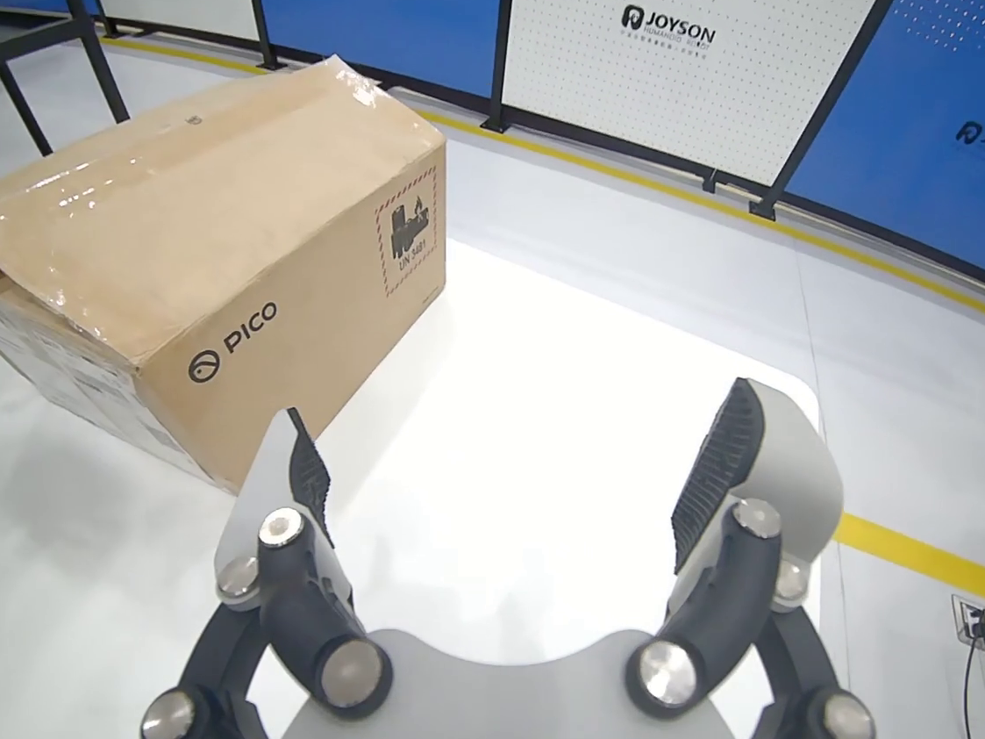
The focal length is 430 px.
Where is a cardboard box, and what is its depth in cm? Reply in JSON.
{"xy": [224, 258], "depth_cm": 22.4}
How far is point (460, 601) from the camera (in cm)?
28.6
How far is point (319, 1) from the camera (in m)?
2.12
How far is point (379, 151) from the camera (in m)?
0.32
